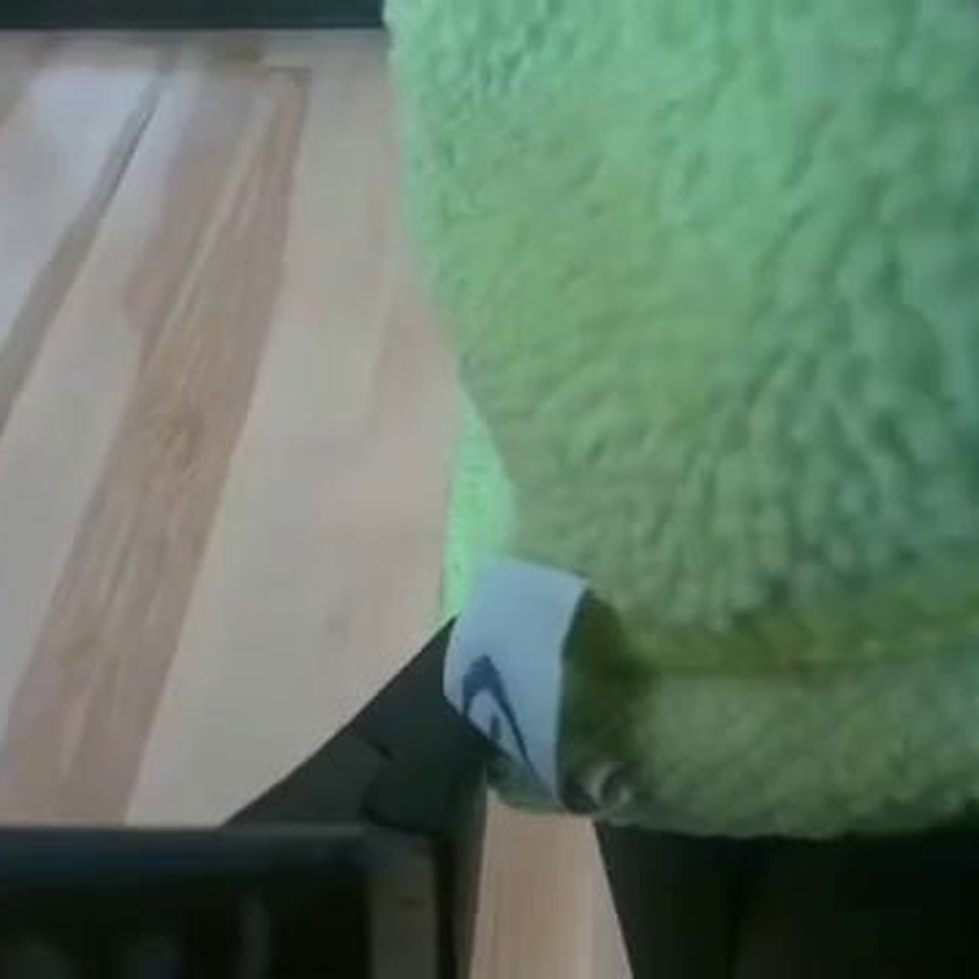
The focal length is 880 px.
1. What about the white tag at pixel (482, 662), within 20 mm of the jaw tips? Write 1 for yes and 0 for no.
0
